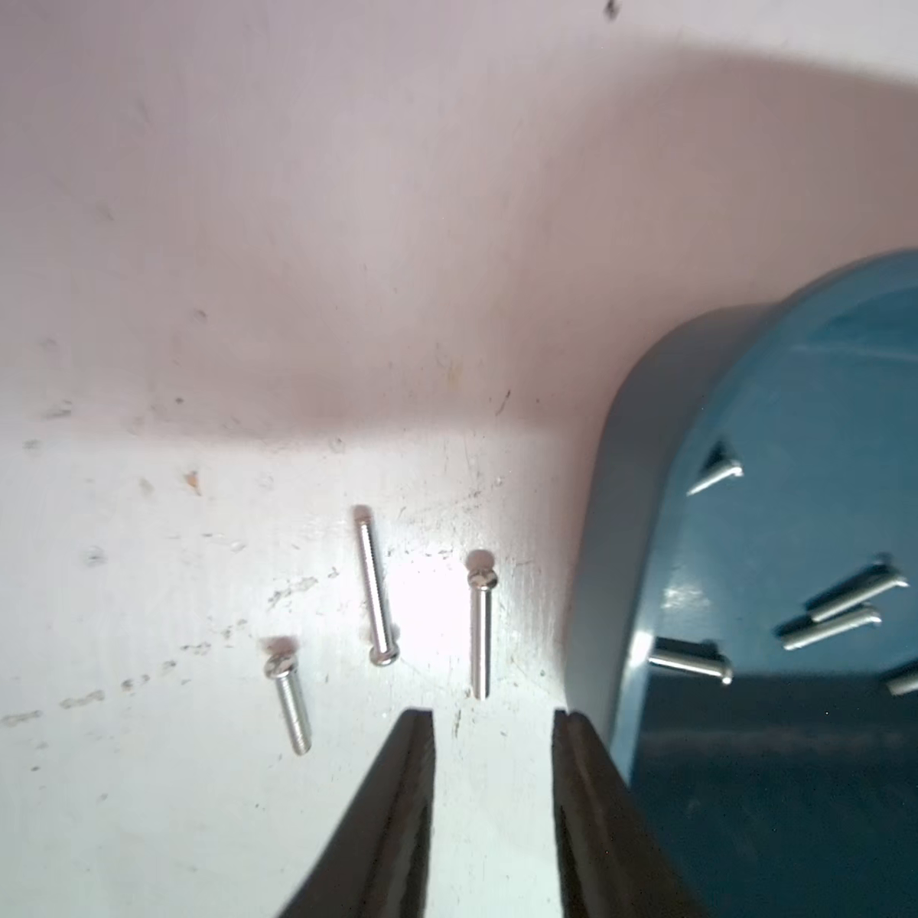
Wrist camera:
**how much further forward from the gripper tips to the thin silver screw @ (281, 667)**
About 4.8 cm.

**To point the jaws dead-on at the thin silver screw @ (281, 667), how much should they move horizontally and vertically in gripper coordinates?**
6.2 cm left / 3.6 cm down.

